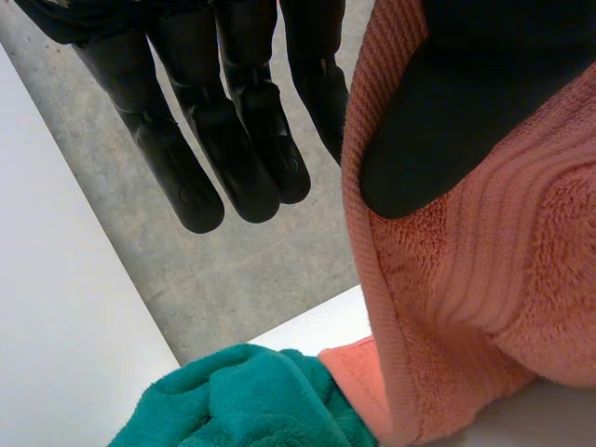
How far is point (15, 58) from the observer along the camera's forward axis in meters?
0.53

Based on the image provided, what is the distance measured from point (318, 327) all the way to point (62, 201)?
394mm

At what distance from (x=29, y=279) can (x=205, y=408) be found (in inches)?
10.75

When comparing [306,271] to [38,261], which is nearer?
[38,261]

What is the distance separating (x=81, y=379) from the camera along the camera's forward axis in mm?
402

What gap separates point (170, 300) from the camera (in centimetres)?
56.9

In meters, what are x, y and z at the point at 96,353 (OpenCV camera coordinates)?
(-0.244, 0.153, 0.438)

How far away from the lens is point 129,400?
44.6 cm

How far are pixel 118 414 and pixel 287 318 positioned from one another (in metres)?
0.26

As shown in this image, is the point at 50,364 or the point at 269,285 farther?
the point at 269,285

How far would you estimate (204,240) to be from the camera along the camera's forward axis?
1.862 feet

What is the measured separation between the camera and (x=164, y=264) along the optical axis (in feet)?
1.85

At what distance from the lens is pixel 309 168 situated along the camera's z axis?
56.9 centimetres

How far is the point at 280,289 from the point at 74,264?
29.1 cm

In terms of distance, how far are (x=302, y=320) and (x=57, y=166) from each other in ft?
1.39

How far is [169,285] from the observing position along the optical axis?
567mm

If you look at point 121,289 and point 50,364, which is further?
point 121,289

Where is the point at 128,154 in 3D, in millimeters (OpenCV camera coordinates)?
(-256, -109, 546)

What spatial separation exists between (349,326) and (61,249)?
1.249 ft

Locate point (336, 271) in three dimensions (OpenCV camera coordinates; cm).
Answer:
(6.1, 7.3, 59.4)

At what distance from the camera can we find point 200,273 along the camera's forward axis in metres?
0.57
